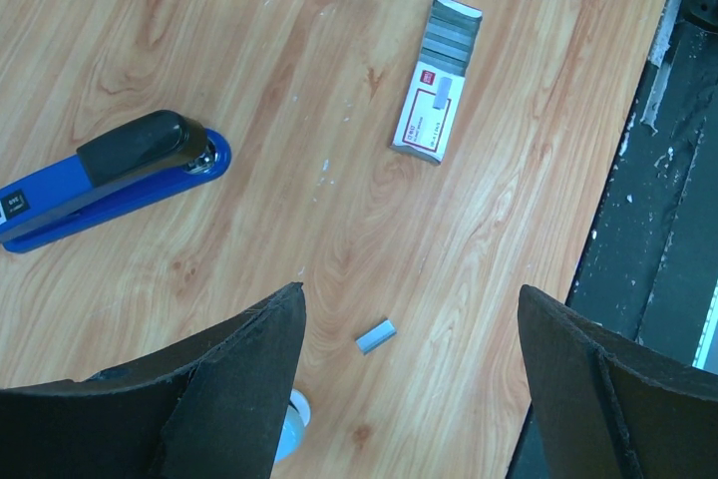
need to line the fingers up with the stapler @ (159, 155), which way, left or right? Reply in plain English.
Left, judging by the image.
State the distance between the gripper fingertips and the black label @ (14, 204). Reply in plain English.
256mm.
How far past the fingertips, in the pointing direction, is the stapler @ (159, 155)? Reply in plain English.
About 112mm.
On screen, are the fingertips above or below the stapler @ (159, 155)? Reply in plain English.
In the photo, the fingertips are below the stapler @ (159, 155).
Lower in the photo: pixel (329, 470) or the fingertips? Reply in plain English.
Pixel (329, 470) is lower in the photo.
